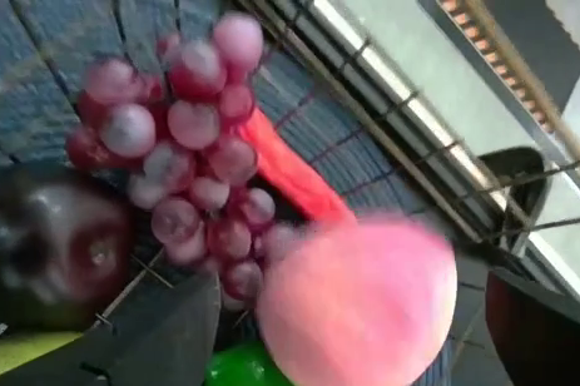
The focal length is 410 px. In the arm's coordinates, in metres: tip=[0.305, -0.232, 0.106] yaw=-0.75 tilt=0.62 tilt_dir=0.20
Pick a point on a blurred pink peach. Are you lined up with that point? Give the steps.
Blurred pink peach: pixel (355, 311)
Where the gripper would land, going straight down: (306, 287)
Offset right in the image ≈ 0.015 m
Offset up in the image ≈ -0.008 m
Image right, in the arm's axes = (cos(yaw), sin(yaw)) = (cos(-0.75), sin(-0.75)) = (0.732, -0.682)
Image up, in the arm's axes = (-sin(yaw), cos(yaw)) = (0.682, 0.732)
Move = offset right · image right + offset up · image up = 0.015 · (0.732, -0.682) + (-0.008) · (0.682, 0.732) = (0.006, -0.016) m
Target = tip + move = (0.305, -0.232) + (0.006, -0.016) = (0.311, -0.248) m
Length of the move = √(0.006² + (-0.016)²) = 0.017 m
Lined up (within 0.02 m)? 0.017 < 0.02, so yes
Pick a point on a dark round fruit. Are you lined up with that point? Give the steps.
Dark round fruit: pixel (36, 251)
Where the gripper would land, going straight down: (306, 287)
Offset right in the image ≈ -0.087 m
Offset up in the image ≈ 0.011 m
Image right, in the arm's axes = (cos(yaw), sin(yaw)) = (cos(-0.75), sin(-0.75)) = (0.732, -0.682)
Image up, in the arm's axes = (-sin(yaw), cos(yaw)) = (0.682, 0.732)
Move = offset right · image right + offset up · image up = -0.087 · (0.732, -0.682) + 0.011 · (0.682, 0.732) = (-0.056, 0.067) m
Target = tip + move = (0.305, -0.232) + (-0.056, 0.067) = (0.249, -0.165) m
Length of the move = √((-0.056)² + 0.067²) = 0.087 m
Lined up (within 0.02 m)? 0.087 ≥ 0.02, so no
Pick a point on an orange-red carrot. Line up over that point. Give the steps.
Orange-red carrot: pixel (293, 176)
Where the gripper would land, going straight down: (306, 287)
Offset right in the image ≈ 0.009 m, after correcting for the viewing angle (in raw pixels, the point is left of the landing spot)
Offset up in the image ≈ 0.052 m
Image right, in the arm's axes = (cos(yaw), sin(yaw)) = (cos(-0.75), sin(-0.75)) = (0.732, -0.682)
Image up, in the arm's axes = (-sin(yaw), cos(yaw)) = (0.682, 0.732)
Move = offset right · image right + offset up · image up = 0.009 · (0.732, -0.682) + 0.052 · (0.682, 0.732) = (0.042, 0.032) m
Target = tip + move = (0.305, -0.232) + (0.042, 0.032) = (0.347, -0.200) m
Length of the move = √(0.042² + 0.032²) = 0.053 m
Lined up before moving (within 0.02 m)? 0.053 ≥ 0.02, so no
